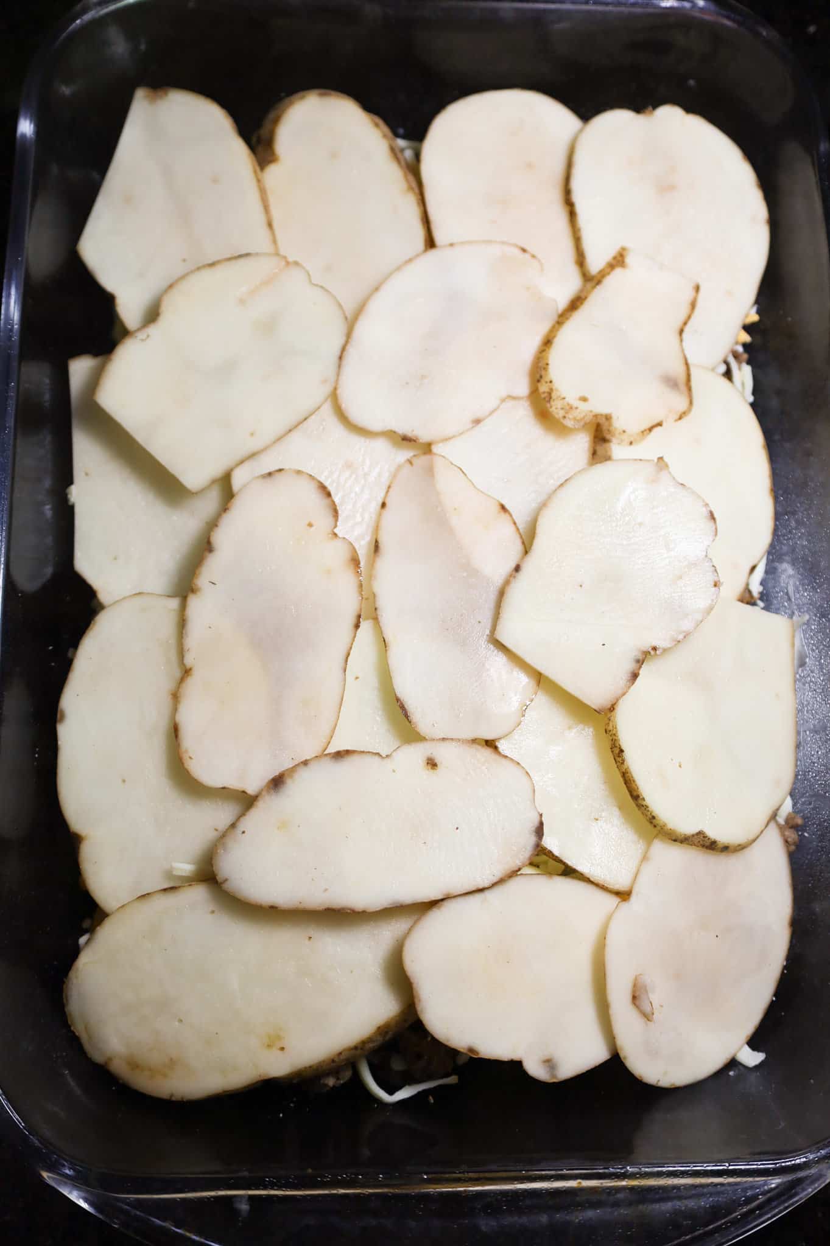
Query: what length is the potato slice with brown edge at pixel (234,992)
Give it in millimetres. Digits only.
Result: 97
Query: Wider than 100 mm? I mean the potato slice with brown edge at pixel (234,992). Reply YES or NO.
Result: NO
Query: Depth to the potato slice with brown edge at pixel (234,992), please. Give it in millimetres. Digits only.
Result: 423
